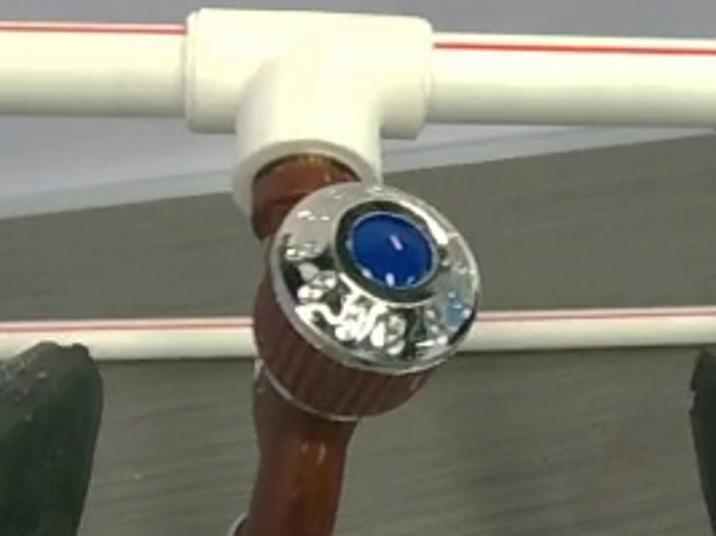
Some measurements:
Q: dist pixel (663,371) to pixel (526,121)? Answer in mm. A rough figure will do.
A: 449
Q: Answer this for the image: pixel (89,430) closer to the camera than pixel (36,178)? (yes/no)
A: yes
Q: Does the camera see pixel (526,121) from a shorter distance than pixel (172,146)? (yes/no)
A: yes
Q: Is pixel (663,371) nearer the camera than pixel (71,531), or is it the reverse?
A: pixel (71,531)
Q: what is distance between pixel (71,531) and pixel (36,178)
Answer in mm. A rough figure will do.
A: 679
